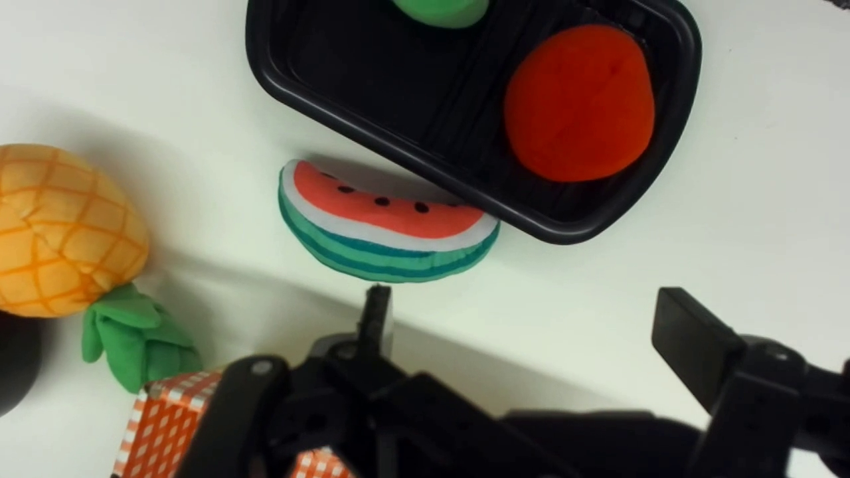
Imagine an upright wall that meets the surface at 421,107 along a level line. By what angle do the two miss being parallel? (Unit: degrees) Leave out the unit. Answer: 88
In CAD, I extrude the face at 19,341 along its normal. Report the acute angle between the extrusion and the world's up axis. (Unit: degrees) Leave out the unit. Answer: 83
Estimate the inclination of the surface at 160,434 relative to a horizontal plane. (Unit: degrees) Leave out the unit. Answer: 79
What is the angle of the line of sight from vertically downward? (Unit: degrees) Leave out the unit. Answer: 6
